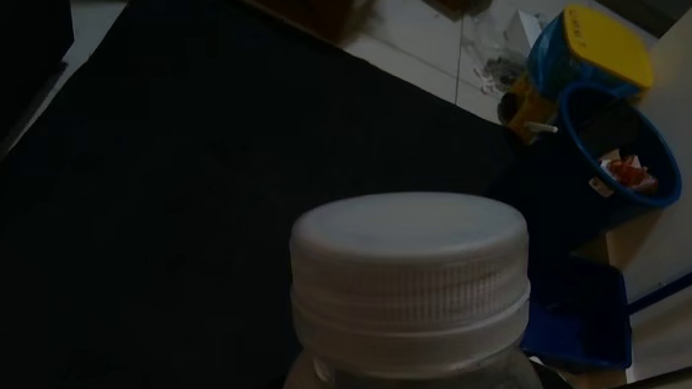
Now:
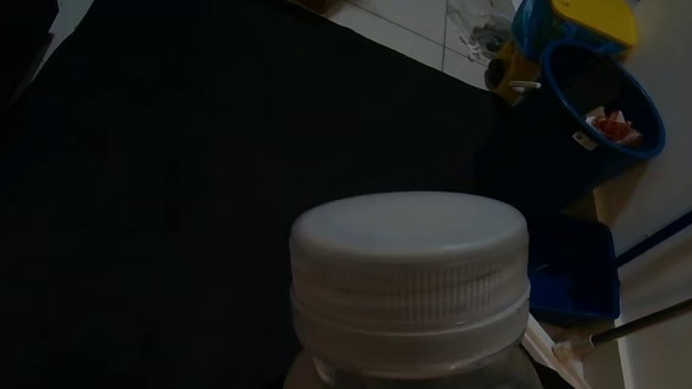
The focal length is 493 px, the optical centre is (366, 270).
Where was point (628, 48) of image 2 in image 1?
[644, 90]
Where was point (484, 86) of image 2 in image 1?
[497, 120]
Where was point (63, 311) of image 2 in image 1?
[62, 353]
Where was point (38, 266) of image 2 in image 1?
[39, 306]
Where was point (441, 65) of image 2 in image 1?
[455, 98]
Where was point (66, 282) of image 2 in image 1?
[67, 323]
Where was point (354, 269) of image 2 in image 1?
on the gripper
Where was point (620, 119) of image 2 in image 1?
[635, 164]
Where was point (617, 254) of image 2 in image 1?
[629, 301]
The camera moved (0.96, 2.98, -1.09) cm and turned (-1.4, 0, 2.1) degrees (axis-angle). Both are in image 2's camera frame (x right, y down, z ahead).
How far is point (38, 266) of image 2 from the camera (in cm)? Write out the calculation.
Same point in image 1: (39, 306)
Lens distortion: small
Corrected for the turn = (39, 306) rotated by (1.4, 0, -2.1) degrees = (41, 306)
Shift in y = 306 - 266 = 40 px
Pixels from centre = 306 - 270 = 36 px
Depth = (focal length * move down - pixels from centre * move ahead) / shift = (493 * 2.98 - 36 * (-1.09)) / 40 = (1469.14 - (-39.24)) / 40 = 1508.38 / 40 = 37.7 cm
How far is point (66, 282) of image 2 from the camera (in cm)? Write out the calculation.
Same point in image 1: (67, 323)
Lens distortion: small
Corrected for the turn = (67, 323) rotated by (1.4, 0, -2.1) degrees = (70, 322)
Shift in y = 322 - 282 = 40 px
Pixels from centre = 322 - 270 = 52 px
Depth = (focal length * move down - pixels from centre * move ahead) / shift = (493 * 2.98 - 52 * (-1.09)) / 40 = (1469.14 - (-56.68)) / 40 = 1525.82 / 40 = 38.1 cm
